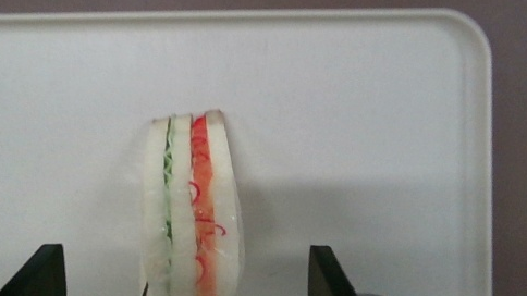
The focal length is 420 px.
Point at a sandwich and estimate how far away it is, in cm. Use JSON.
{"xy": [191, 236], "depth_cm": 21.2}
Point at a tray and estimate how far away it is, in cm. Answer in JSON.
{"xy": [12, 133], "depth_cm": 26.7}
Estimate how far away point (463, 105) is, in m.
0.28
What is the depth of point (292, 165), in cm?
27.3
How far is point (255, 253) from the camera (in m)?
0.27
